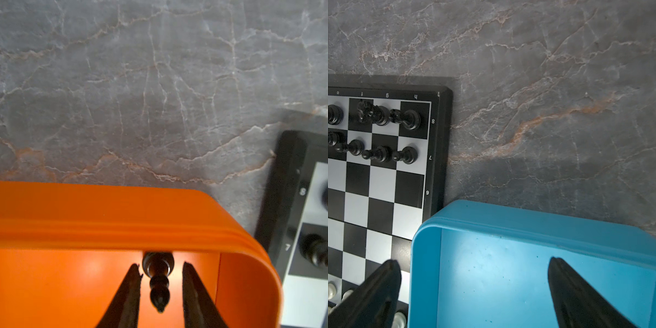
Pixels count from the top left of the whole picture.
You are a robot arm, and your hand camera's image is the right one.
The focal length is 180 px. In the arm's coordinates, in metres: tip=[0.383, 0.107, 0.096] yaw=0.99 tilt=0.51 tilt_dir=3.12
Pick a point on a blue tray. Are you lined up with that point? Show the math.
Blue tray: pixel (529, 224)
Where the gripper would land: (496, 216)
Error right in the picture: about 0.030 m
Error up in the picture: about 0.008 m, after correcting for the viewing angle (in raw pixels, the point is below the landing spot)
Picture right, in the arm's axes = (cos(yaw), sin(yaw)) = (cos(0.99), sin(0.99)) = (0.549, 0.836)
Picture up, in the arm's axes = (-sin(yaw), cos(yaw)) = (-0.836, 0.549)
Move = error right * picture right + error up * picture up = 0.030 * (0.549, 0.836) + 0.008 * (-0.836, 0.549) = (0.010, 0.029) m
New position = tip + move = (0.383, 0.107) + (0.010, 0.029) = (0.393, 0.136) m
Length of the move = sqrt(0.010^2 + 0.029^2) = 0.031 m
Lined up (within 0.02 m)? 0.031 >= 0.02, so no
